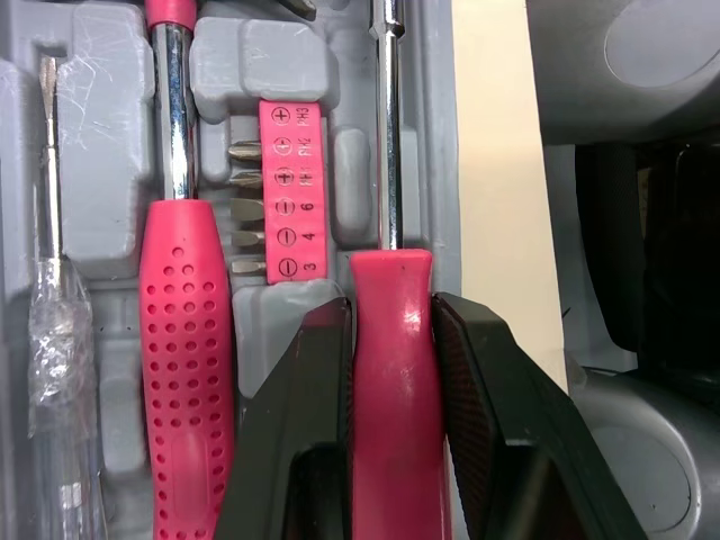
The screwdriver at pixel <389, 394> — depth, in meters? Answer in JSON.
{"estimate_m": 0.086}
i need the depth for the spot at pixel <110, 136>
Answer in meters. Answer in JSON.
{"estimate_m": 0.112}
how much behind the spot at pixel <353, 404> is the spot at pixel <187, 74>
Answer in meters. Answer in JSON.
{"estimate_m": 0.030}
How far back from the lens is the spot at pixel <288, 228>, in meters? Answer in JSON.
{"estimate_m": 0.118}
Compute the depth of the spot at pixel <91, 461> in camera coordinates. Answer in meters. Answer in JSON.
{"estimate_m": 0.116}
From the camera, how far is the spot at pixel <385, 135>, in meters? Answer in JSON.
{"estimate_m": 0.110}
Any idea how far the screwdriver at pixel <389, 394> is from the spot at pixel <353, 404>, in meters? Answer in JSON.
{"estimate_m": 0.007}
